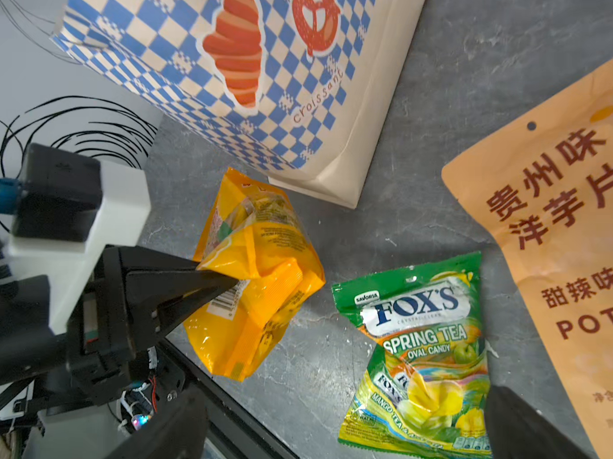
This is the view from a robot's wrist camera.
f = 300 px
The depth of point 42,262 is 17.0 centimetres.
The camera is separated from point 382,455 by 28.4 centimetres.
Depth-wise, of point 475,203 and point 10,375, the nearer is point 10,375.
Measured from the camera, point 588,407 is 17.8 centimetres away.
